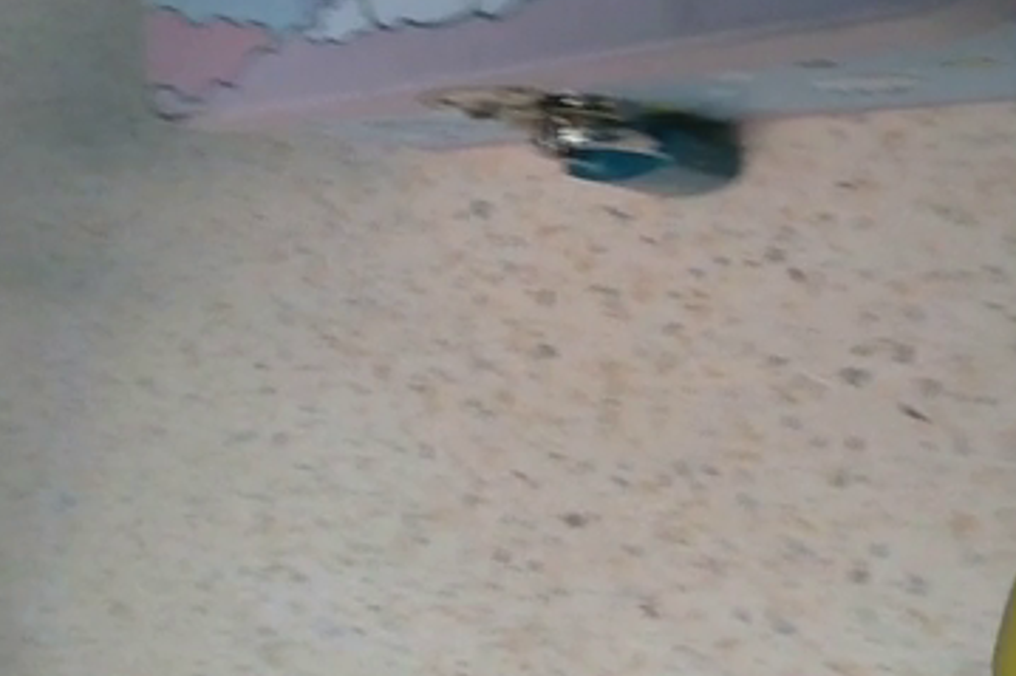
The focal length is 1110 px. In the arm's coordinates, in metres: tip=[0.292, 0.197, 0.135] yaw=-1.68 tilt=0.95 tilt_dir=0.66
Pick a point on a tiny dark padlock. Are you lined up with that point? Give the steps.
Tiny dark padlock: at (641, 148)
Where the gripper would land if it went straight down: (979, 503)
Gap right in the image ≈ -0.041 m
Gap up in the image ≈ 0.062 m
Image right, in the arm's axes = (cos(yaw), sin(yaw)) = (cos(-1.68), sin(-1.68)) = (-0.109, -0.994)
Image up, in the arm's axes = (-sin(yaw), cos(yaw)) = (0.994, -0.109)
Move = gap right × image right + gap up × image up = -0.041 × (-0.109, -0.994) + 0.062 × (0.994, -0.109) = (0.066, 0.034) m
New position = tip + move = (0.292, 0.197) + (0.066, 0.034) = (0.358, 0.231) m
Length of the move = √(0.066² + 0.034²) = 0.074 m
Lined up (within 0.02 m)? 0.074 ≥ 0.02, so no
